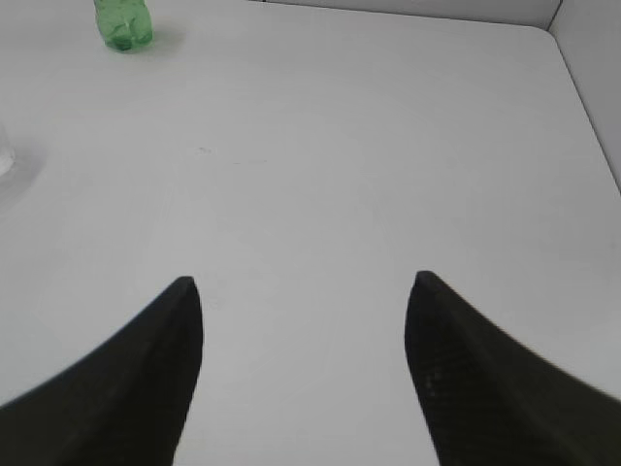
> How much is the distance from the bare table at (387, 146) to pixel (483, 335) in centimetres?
41.0 cm
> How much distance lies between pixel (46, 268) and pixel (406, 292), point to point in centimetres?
28.7 cm
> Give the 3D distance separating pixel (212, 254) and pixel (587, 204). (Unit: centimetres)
34.7 cm
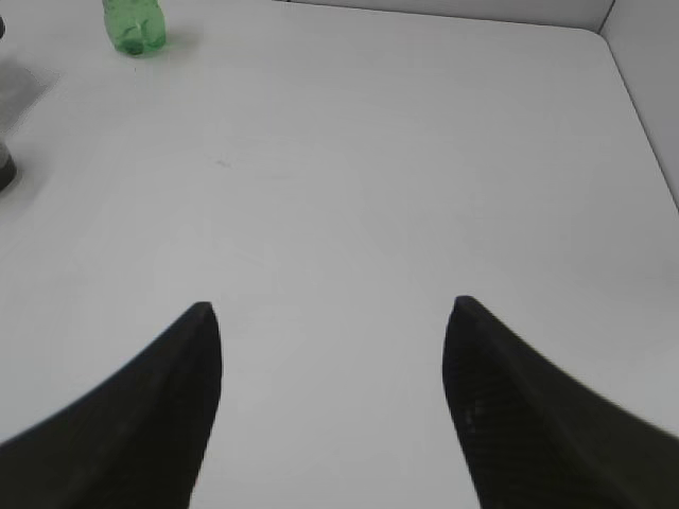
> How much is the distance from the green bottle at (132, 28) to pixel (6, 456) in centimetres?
56.4 cm
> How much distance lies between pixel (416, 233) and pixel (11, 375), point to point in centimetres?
30.5 cm
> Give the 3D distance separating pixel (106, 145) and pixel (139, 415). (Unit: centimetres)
45.6 cm
